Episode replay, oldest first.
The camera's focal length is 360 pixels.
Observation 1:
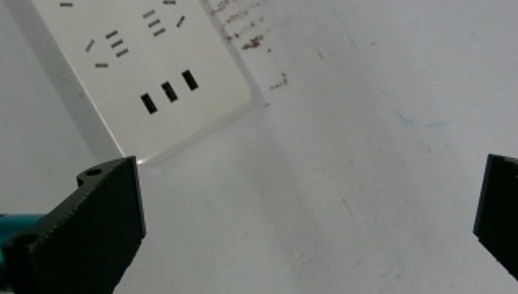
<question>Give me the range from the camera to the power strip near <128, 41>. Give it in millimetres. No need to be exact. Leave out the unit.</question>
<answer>214</answer>
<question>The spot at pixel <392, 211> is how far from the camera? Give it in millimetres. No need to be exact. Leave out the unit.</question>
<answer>244</answer>
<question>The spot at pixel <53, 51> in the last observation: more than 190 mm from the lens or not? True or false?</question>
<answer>True</answer>
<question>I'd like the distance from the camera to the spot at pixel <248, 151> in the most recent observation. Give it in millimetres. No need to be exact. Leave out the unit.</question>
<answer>242</answer>
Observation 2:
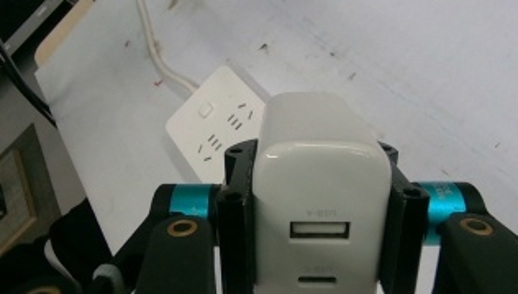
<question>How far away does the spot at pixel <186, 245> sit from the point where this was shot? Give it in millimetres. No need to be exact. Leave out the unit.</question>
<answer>66</answer>
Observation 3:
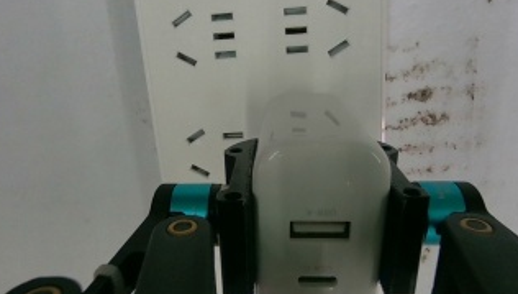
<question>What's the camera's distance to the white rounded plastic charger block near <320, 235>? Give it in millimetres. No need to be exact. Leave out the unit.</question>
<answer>81</answer>
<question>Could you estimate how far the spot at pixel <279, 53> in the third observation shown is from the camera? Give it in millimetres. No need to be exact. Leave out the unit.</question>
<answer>125</answer>
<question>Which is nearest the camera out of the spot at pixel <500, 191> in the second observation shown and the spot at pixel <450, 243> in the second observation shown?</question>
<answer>spot at pixel <450, 243> in the second observation shown</answer>
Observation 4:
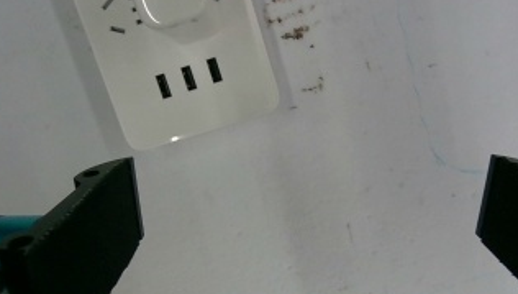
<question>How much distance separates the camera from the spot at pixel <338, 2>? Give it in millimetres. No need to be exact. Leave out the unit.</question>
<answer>206</answer>
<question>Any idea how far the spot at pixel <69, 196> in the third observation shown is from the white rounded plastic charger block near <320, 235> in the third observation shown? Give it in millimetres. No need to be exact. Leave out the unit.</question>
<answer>147</answer>
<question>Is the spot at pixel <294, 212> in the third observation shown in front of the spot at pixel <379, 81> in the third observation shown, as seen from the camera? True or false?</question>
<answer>True</answer>
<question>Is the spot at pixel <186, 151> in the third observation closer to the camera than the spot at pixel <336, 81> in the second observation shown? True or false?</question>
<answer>True</answer>
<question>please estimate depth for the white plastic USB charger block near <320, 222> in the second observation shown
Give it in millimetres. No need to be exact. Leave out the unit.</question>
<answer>81</answer>
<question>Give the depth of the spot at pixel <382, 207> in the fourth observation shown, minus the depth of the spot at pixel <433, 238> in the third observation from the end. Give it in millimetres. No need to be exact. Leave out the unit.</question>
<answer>145</answer>
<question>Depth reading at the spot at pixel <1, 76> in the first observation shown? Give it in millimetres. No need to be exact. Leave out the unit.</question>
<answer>239</answer>
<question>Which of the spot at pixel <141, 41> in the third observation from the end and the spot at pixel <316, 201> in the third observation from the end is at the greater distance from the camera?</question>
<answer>spot at pixel <141, 41> in the third observation from the end</answer>
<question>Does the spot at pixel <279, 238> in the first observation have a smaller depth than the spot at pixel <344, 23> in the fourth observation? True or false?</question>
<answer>False</answer>
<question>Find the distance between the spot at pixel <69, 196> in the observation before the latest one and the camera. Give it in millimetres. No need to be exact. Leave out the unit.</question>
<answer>180</answer>
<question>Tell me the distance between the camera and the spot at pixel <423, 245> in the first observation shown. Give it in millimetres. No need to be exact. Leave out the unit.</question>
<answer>244</answer>
